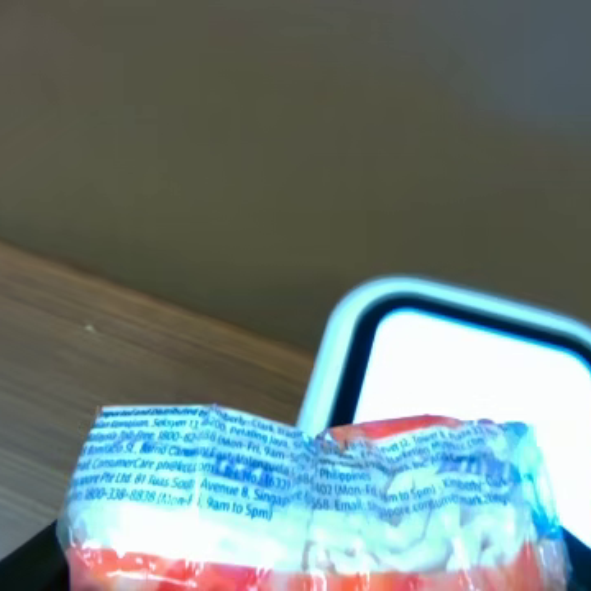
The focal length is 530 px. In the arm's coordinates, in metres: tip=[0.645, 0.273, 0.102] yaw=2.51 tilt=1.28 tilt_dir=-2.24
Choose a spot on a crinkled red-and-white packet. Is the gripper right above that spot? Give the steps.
Crinkled red-and-white packet: at (314, 491)
Going straight down, the gripper lands: below the picture
Error right in the picture ≈ -0.002 m
Error up in the picture ≈ -0.015 m, after correcting for the viewing angle (in raw pixels, the point is above the landing spot)
Picture right, in the arm's axes = (cos(yaw), sin(yaw)) = (cos(2.51), sin(2.51)) = (-0.807, 0.590)
Picture up, in the arm's axes = (-sin(yaw), cos(yaw)) = (-0.590, -0.807)
Move = error right · picture right + error up · picture up = -0.002 · (-0.807, 0.590) + (-0.015) · (-0.590, -0.807) = (0.010, 0.011) m
Goal = tip + move = (0.645, 0.273) + (0.010, 0.011) = (0.655, 0.284) m
Distance to move = √(0.010² + 0.011²) = 0.015 m
Lined up (within 0.02 m)? 0.015 < 0.02, so yes
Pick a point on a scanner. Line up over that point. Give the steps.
Scanner: at (478, 386)
Going straight down, the gripper lands: below the picture
Error right in the picture ≈ 0.052 m
Error up in the picture ≈ 0.049 m
Picture right, in the arm's axes = (cos(yaw), sin(yaw)) = (cos(2.51), sin(2.51)) = (-0.807, 0.590)
Picture up, in the arm's axes = (-sin(yaw), cos(yaw)) = (-0.590, -0.807)
Move = error right · picture right + error up · picture up = 0.052 · (-0.807, 0.590) + 0.049 · (-0.590, -0.807) = (-0.071, -0.009) m
Goal = tip + move = (0.645, 0.273) + (-0.071, -0.009) = (0.574, 0.264) m
Distance to move = √((-0.071)² + (-0.009)²) = 0.072 m
Lined up before moving (within 0.02 m)? 0.072 ≥ 0.02, so no
